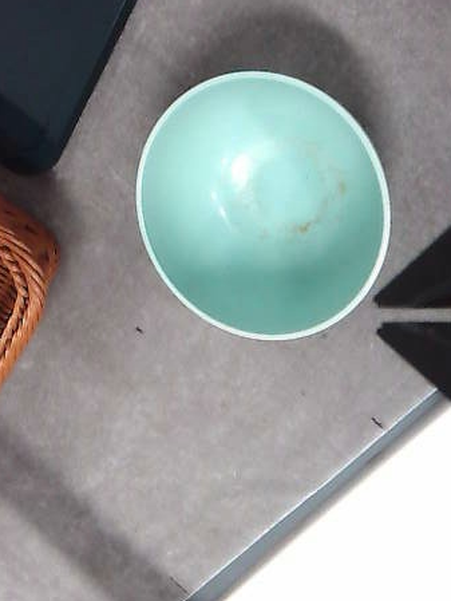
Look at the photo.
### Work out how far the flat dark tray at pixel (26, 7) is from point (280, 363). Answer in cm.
about 24.0 centimetres

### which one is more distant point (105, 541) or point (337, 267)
point (105, 541)

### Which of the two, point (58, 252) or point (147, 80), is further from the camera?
point (58, 252)

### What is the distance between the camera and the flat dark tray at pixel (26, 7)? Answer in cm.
about 33.5 centimetres

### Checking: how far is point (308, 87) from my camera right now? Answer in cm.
about 25.7 centimetres

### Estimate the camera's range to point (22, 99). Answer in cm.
about 35.7 centimetres

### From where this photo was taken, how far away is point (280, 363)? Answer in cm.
about 35.7 centimetres

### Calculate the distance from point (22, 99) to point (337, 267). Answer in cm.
about 20.6 centimetres

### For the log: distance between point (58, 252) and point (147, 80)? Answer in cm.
about 12.2 centimetres

